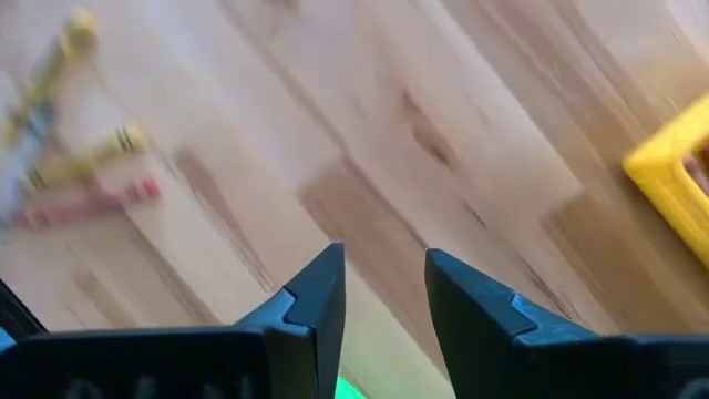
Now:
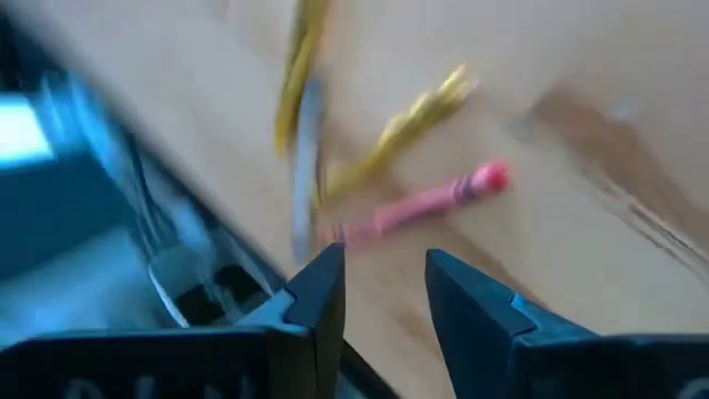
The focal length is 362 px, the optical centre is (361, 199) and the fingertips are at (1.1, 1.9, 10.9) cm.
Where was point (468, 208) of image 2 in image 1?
[135, 204]
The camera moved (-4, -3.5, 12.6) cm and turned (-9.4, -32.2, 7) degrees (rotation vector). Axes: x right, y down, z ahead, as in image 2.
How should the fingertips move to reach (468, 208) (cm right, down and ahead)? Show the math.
Same point in image 1: (135, 204)
Lens distortion: small
With the camera's turn undone = (135, 204) rotated by (9.4, 32.2, -7) degrees = (360, 159)
Shift in x = 360 - 468 = -108 px
Pixels from centre = 360 - 361 = -1 px
Depth = (focal length * move right - pixels from centre * move ahead) / shift = (362 * (-4) - (-1) * 12.6) / (-108) = (-1448 - (-12.6)) / (-108) = -1435.4 / (-108) = 13.3 cm
Right of the camera = (x - centre x) * depth / focal length = (468 - 361) * 13.3 / 362 = 3.9 cm
Down from the camera = (y - centre y) * depth / focal length = (208 - 199) * 13.3 / 362 = 0.3 cm
Offset = (right, down, depth) - fingertips = (3.9, 0.3, 13.3) - (1.1, 1.9, 10.9) = (2.8, -1.6, 2.4) cm
If I closed now, would that point be between the fingertips? no
